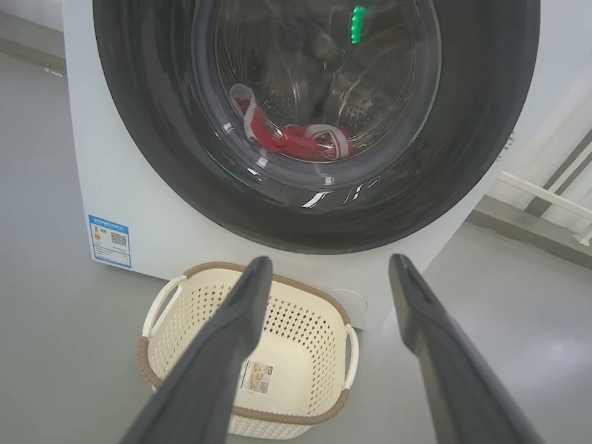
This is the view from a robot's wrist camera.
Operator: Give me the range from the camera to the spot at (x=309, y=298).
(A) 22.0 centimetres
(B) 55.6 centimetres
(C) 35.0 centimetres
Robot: B
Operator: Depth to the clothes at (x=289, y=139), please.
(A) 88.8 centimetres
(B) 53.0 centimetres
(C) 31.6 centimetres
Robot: B
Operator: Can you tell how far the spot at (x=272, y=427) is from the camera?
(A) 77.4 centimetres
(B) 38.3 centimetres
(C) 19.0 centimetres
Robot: B
